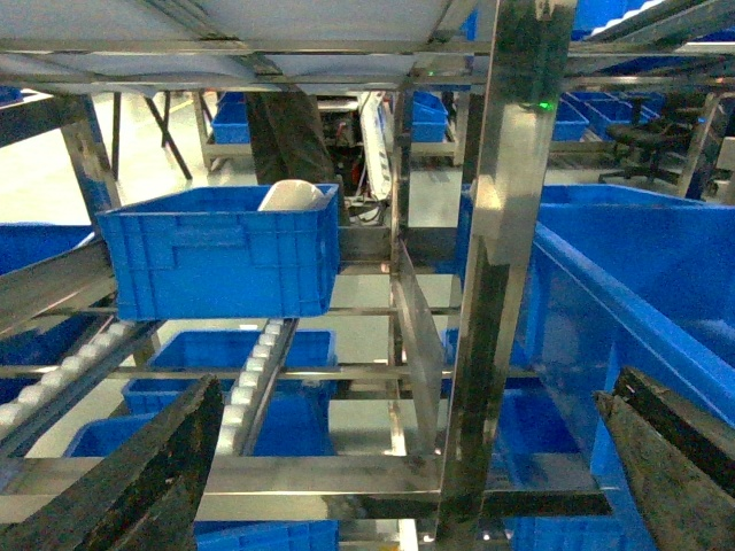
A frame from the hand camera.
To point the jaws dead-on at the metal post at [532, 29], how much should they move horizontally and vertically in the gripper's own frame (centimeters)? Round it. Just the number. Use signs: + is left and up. -7, 6
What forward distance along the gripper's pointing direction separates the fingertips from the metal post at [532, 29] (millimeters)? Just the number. 177
